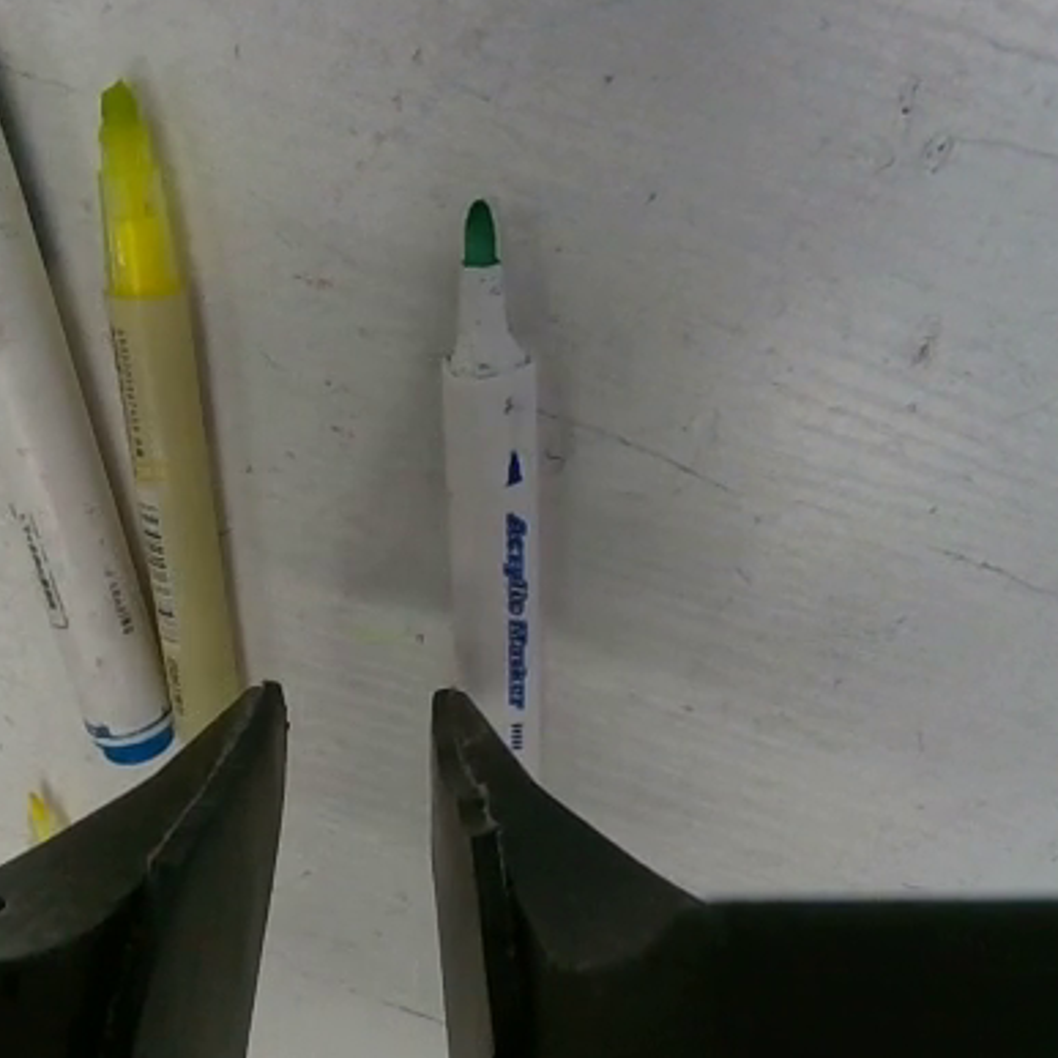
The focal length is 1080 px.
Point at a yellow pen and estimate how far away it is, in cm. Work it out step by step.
Location: (162, 444)
Edge pixels: (125, 414), (204, 403)
Apparent span = √((204 − 125)² + (414 − 403)²) = 80 px
Real span ≈ 1.1 cm
Distance from the camera = focal length × real span / apparent span = 1080 × 1.1 / 80 = 14.8 cm
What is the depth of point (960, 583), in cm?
14.5
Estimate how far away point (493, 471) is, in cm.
15.1
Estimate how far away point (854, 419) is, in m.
0.14
